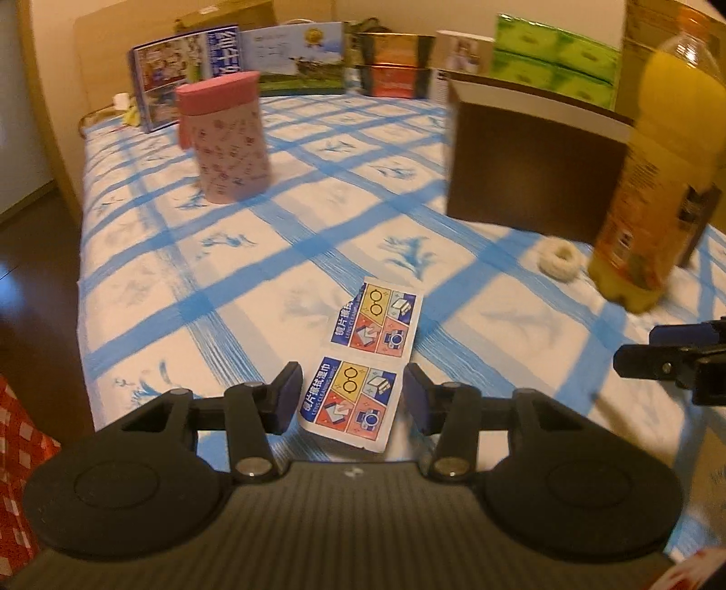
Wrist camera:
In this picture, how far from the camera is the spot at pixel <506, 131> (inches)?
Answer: The camera is 9.8 inches from the spot at pixel <506, 131>.
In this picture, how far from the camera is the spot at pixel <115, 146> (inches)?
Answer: Around 23.6 inches.
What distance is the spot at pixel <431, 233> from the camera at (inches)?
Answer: Its depth is about 12.0 inches.
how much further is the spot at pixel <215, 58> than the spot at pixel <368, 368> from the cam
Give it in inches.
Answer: 18.9 inches.
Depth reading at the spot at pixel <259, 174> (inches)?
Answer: The camera is 14.0 inches from the spot at pixel <259, 174>.
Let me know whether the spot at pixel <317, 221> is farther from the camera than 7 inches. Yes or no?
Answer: yes
